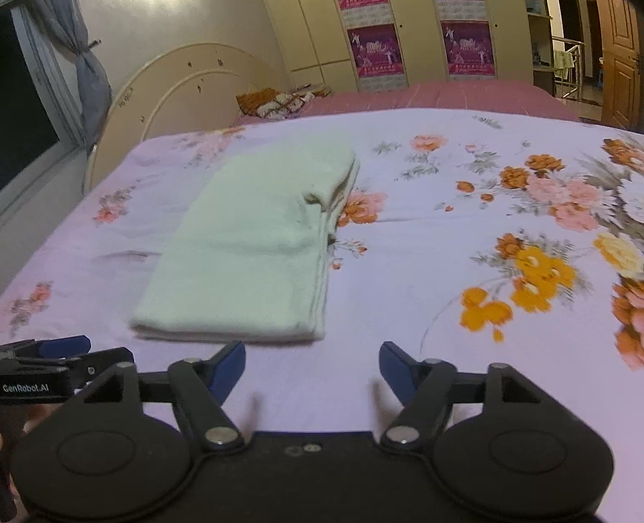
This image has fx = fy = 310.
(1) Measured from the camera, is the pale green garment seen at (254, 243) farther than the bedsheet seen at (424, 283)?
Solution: yes
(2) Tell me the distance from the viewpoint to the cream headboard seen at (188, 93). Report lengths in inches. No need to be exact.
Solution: Somewhere near 54in.
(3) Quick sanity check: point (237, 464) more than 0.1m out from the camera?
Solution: no
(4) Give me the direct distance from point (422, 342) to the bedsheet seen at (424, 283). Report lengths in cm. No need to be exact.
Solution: roughly 5cm
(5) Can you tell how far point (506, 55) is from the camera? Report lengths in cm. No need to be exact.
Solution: 172cm or so.
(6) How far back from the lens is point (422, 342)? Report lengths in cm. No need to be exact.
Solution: I'd say 20cm.
